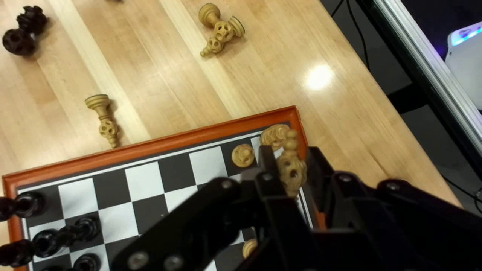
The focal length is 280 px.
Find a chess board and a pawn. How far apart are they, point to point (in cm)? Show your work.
Chess board: pixel (122, 185), depth ≈ 33.3 cm
Pawn: pixel (25, 206), depth ≈ 31.2 cm
Difference across the image ≈ 10.2 cm
Depth difference = 33.3 - 31.2 = 2.1 cm
Straight-line distance = sqrt(difference across the image^2 + depth difference^2) = sqrt(10.2^2 + 2.1^2) = 10.4 cm
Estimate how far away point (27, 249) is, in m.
0.278
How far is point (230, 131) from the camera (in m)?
0.355
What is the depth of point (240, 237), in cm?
33.2
